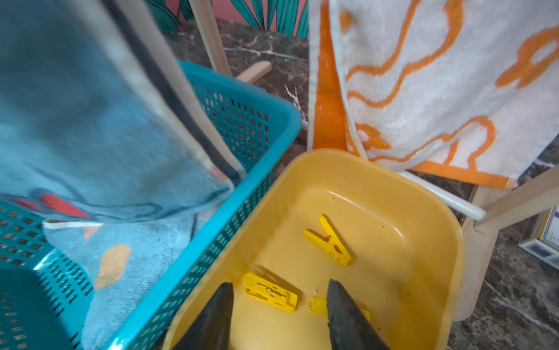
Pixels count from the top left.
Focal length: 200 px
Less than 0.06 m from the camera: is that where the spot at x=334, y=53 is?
Nope
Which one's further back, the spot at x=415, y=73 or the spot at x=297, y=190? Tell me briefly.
Probably the spot at x=297, y=190.
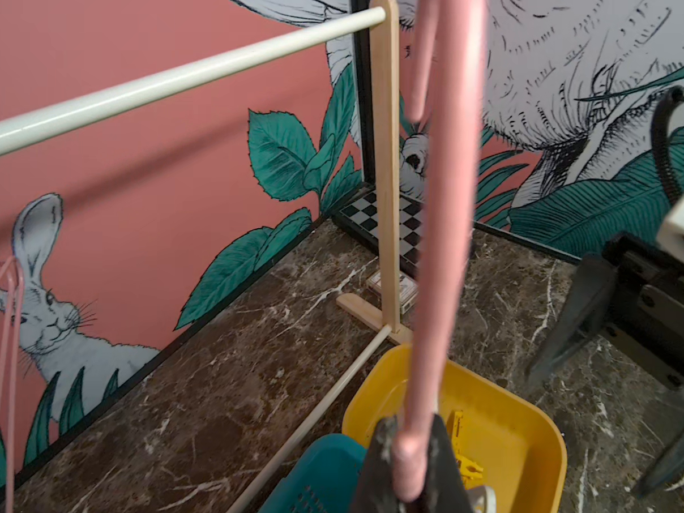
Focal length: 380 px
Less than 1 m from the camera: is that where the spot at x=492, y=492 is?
Yep
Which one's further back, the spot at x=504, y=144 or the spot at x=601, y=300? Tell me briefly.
Probably the spot at x=504, y=144.
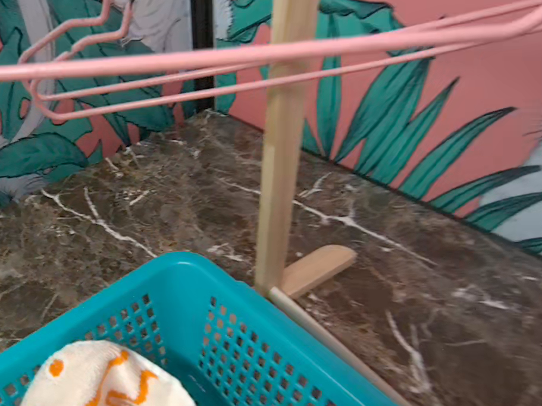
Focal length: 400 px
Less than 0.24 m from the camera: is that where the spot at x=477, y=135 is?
Nope
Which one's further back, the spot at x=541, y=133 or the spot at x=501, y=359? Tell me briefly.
Probably the spot at x=541, y=133.
